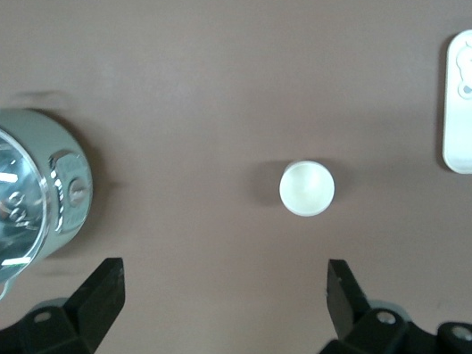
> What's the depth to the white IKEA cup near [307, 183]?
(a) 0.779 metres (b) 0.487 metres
b
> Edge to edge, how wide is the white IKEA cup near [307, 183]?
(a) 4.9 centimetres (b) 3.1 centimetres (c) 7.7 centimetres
c
